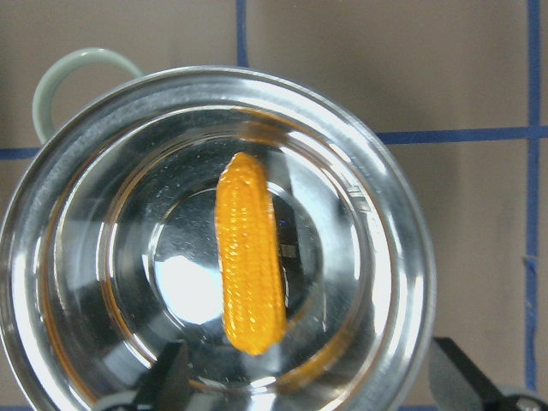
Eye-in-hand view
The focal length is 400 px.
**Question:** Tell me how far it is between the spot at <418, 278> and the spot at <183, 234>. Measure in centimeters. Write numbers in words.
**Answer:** Eighteen centimetres.

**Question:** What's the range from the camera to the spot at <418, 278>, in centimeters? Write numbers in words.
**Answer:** Twenty-one centimetres.

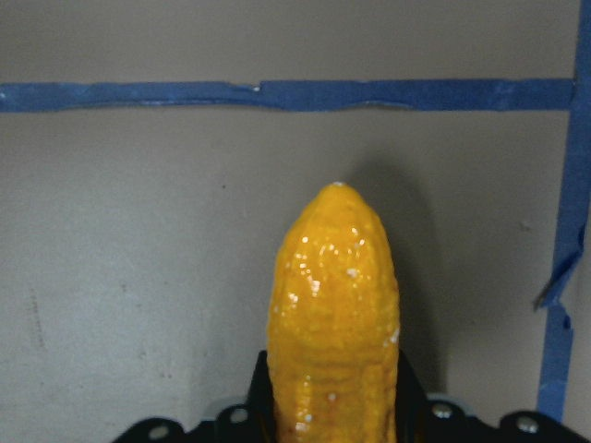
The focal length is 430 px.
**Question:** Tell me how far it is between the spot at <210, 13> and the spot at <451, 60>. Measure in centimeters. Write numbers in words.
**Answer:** Eight centimetres.

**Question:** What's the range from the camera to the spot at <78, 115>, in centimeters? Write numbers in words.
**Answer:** Fourteen centimetres.

